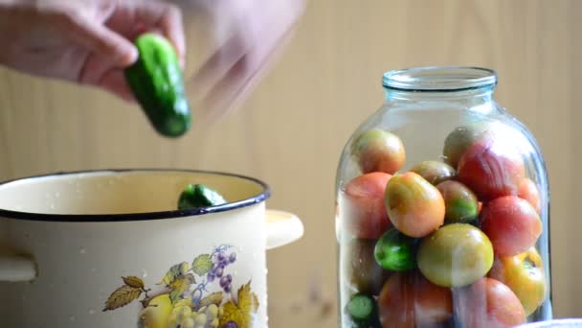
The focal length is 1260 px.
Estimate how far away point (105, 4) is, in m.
0.884
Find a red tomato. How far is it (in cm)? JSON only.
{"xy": [491, 168], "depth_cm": 90.4}
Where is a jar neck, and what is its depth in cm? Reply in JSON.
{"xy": [440, 95], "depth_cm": 94.4}
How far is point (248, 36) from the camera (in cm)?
88.9
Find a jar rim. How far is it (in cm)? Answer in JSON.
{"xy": [439, 79], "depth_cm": 95.2}
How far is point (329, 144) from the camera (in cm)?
124.7
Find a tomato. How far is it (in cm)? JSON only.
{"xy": [455, 255], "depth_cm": 86.9}
